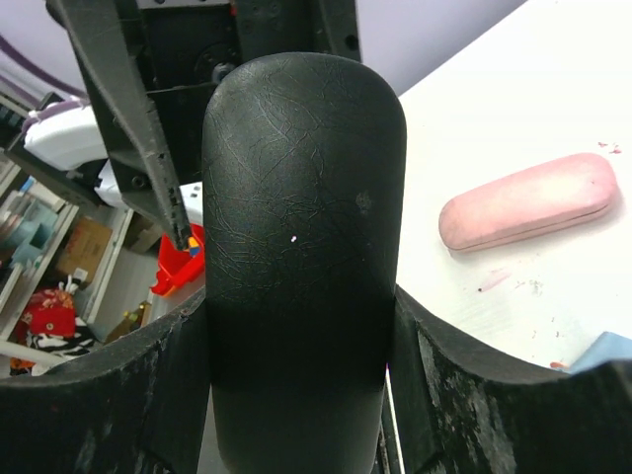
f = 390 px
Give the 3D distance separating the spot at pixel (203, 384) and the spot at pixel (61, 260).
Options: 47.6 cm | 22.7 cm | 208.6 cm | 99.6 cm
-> 208.6 cm
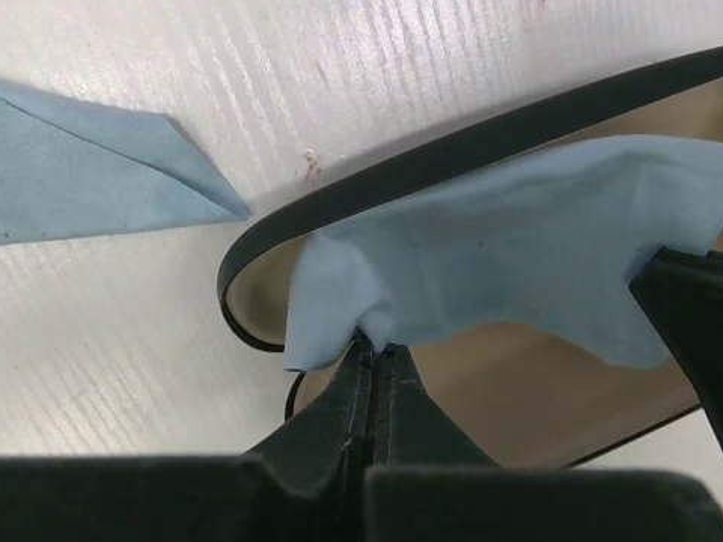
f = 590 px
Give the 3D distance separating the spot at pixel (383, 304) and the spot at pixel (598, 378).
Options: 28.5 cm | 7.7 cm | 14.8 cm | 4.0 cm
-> 7.7 cm
